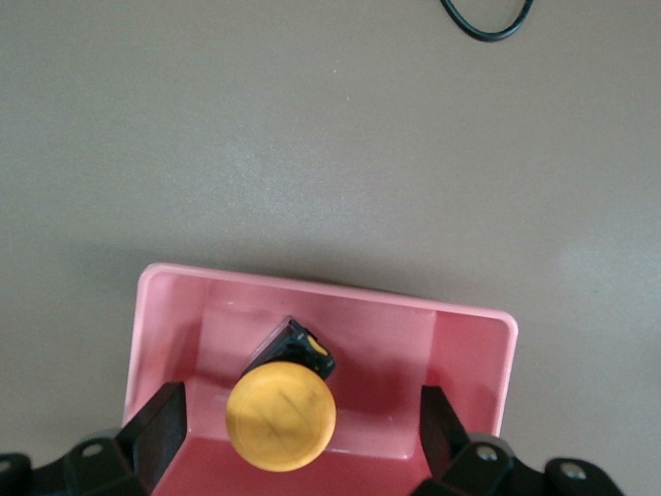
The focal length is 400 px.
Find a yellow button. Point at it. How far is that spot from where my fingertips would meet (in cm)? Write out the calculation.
Where the fingertips would meet: pixel (306, 395), depth ~ 16.4 cm
Yellow button: pixel (281, 405), depth ~ 14.0 cm
Ahead = object depth - fingertip depth = 14.0 - 16.4 = -2.4 cm
Right of the fingertips ~ -0.7 cm
Down from the fingertips ~ -0.5 cm
Total distance = sqrt(ahead**2 + right**2 + down**2) = sqrt((-2.4)**2 + (-0.7)**2 + (-0.5)**2) = 2.5 cm
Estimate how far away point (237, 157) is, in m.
0.21
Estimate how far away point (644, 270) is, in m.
0.23
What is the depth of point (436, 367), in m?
0.22
